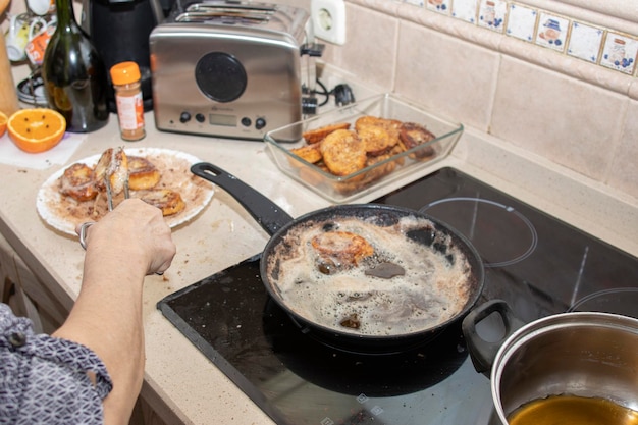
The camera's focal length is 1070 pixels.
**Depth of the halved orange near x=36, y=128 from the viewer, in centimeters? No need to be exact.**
That's 161 centimeters.

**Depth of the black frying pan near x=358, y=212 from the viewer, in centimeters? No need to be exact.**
That's 137 centimeters.

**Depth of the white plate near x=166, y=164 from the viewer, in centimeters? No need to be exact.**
That's 157 centimeters.

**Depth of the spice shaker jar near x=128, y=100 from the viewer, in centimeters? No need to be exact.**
That's 161 centimeters.

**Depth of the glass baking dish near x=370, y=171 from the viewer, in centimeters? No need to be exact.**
That's 150 centimeters.

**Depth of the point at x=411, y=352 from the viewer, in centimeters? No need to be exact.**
That's 123 centimeters.

